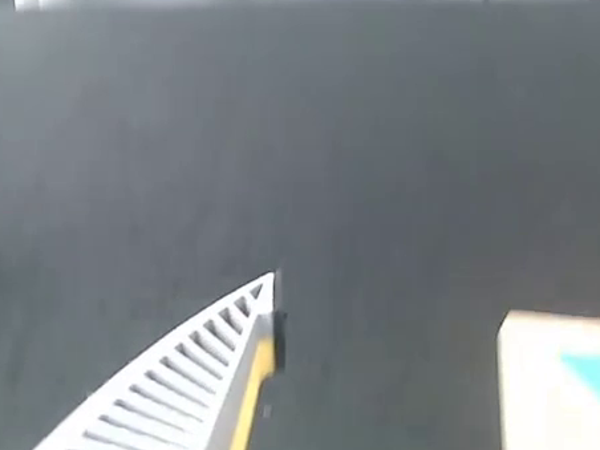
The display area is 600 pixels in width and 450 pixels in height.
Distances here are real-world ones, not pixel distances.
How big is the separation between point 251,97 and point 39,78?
0.141 metres

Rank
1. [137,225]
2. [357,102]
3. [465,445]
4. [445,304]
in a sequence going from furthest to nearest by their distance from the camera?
[357,102], [137,225], [445,304], [465,445]

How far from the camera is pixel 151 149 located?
1.093 feet

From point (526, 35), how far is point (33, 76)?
31.2 centimetres

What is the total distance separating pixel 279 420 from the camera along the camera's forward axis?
0.234 meters

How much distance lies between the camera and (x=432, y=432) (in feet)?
0.745

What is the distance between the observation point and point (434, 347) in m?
0.247

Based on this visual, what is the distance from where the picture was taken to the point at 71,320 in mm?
268

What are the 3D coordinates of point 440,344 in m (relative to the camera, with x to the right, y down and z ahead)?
(0.057, 0.048, 0.248)

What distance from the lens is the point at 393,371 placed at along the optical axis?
0.795 ft

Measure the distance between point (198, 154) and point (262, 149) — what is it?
0.035m

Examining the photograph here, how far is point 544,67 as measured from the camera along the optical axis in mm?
348

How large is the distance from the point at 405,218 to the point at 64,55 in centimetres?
25.7

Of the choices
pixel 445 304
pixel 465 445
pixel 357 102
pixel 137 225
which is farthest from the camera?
pixel 357 102

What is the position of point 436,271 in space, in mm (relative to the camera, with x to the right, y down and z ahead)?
(60, 20, 269)

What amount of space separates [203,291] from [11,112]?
18.8cm

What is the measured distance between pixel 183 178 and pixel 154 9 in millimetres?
171

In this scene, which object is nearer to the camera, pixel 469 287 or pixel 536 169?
pixel 469 287

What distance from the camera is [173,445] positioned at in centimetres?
8.5

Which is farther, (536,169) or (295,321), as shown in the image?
(536,169)

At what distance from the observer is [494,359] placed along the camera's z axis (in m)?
0.243

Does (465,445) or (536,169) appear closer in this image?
(465,445)

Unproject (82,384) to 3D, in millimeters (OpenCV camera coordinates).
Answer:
(-87, 64, 249)
